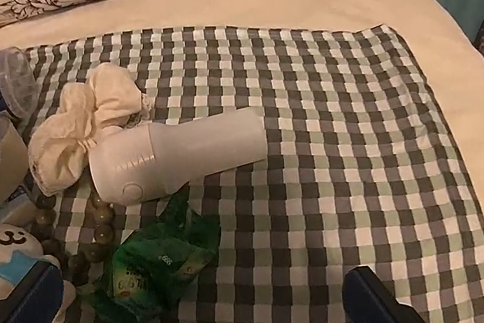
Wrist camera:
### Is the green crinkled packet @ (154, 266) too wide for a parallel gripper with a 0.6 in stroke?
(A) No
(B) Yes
B

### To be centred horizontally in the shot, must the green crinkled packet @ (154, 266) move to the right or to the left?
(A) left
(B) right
B

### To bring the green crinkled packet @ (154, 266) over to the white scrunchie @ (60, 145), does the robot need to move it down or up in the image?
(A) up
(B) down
A

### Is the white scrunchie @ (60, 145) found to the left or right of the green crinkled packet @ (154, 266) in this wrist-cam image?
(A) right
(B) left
B

